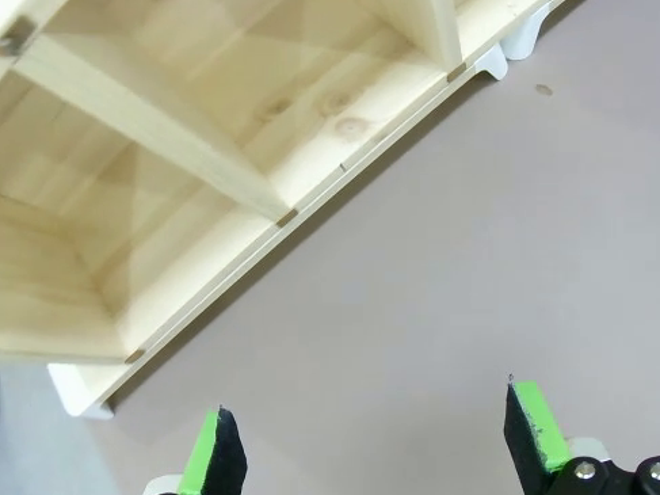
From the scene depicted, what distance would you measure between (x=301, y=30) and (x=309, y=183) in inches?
5.99

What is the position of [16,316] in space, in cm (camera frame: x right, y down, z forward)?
(-23.7, 5.0, 31.7)

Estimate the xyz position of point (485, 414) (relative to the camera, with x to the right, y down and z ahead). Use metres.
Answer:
(0.129, 0.137, 0.376)

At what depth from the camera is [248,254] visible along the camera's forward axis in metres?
0.40

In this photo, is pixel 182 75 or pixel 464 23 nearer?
pixel 464 23

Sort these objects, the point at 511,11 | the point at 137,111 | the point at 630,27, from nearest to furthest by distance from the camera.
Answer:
the point at 137,111
the point at 511,11
the point at 630,27

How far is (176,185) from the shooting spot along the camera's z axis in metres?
0.43

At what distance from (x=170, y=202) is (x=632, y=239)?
410mm

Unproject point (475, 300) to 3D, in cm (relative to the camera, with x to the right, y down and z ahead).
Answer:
(12.2, 4.4, 39.8)

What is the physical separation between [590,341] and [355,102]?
10.83 inches

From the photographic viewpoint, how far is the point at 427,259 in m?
0.42

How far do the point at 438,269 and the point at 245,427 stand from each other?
231mm

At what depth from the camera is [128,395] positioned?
0.49m

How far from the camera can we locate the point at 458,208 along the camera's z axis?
1.374 ft

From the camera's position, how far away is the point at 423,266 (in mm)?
418

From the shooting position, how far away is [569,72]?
0.41 metres

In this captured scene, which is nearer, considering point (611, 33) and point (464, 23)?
point (464, 23)

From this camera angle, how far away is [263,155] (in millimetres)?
409

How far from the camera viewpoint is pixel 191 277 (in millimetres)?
406

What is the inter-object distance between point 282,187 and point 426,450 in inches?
9.86

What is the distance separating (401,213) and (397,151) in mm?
60

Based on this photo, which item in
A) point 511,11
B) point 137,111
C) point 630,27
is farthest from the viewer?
point 630,27

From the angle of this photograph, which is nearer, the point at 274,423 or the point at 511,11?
the point at 511,11
